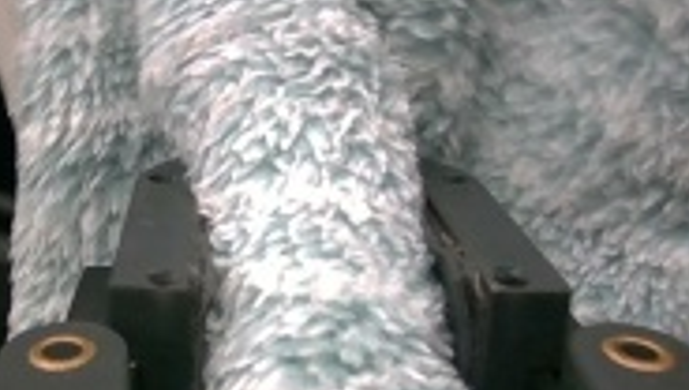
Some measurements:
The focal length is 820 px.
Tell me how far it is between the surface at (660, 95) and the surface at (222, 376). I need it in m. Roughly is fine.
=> about 0.08 meters
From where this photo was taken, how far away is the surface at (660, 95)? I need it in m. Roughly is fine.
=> about 0.12 meters
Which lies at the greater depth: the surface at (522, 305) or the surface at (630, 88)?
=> the surface at (630, 88)
